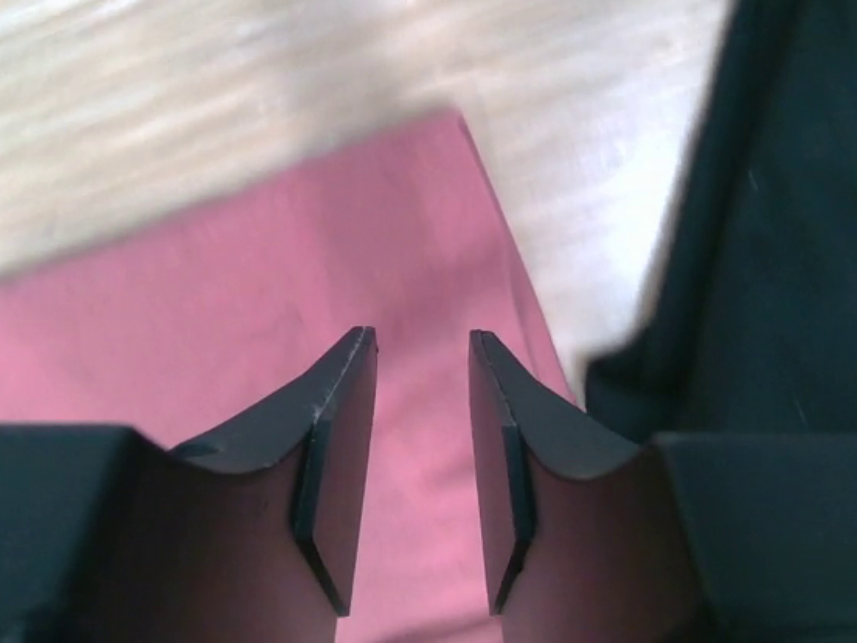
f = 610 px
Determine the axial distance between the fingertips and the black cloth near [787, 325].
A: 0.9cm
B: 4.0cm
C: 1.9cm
A
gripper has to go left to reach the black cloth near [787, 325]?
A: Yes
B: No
B
